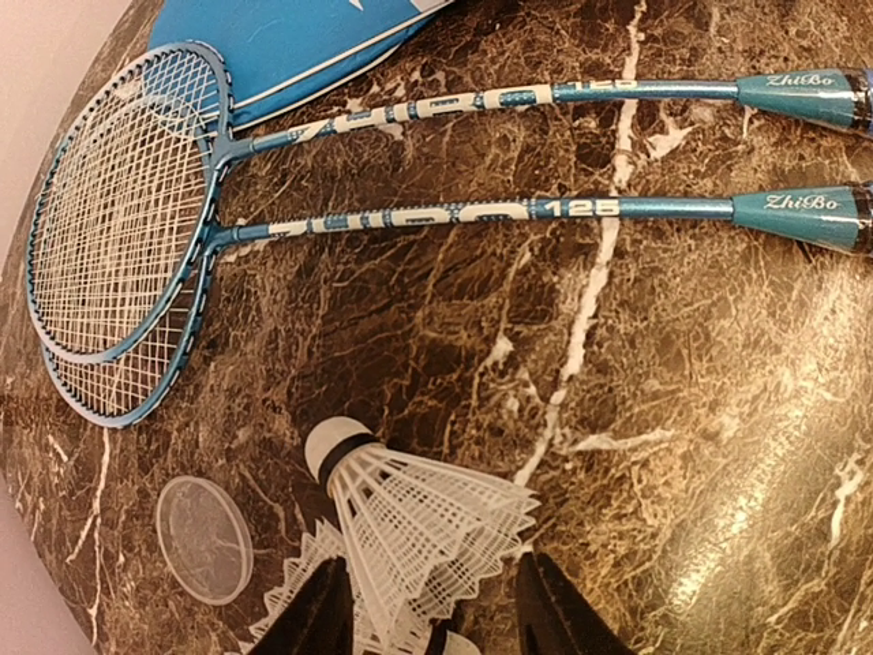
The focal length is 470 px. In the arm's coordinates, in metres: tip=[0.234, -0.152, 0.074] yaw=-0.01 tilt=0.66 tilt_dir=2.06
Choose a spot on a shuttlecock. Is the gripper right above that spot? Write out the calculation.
Shuttlecock: pixel (428, 526)
Where the gripper would land: (498, 515)
Offset right in the picture: about -0.019 m
Offset up in the picture: about -0.001 m
Picture right, in the arm's axes = (cos(yaw), sin(yaw)) = (cos(-0.01), sin(-0.01)) = (1.000, -0.010)
Picture up, in the arm's axes = (-sin(yaw), cos(yaw)) = (0.010, 1.000)
Move = offset right * picture right + offset up * picture up = -0.019 * (1.000, -0.010) + (-0.001) * (0.010, 1.000) = (-0.019, -0.001) m
Goal = tip + move = (0.234, -0.152) + (-0.019, -0.001) = (0.215, -0.153) m
Distance to move = sqrt((-0.019)^2 + (-0.001)^2) = 0.019 m
Lined up (within 0.02 m)? 0.019 < 0.02, so yes
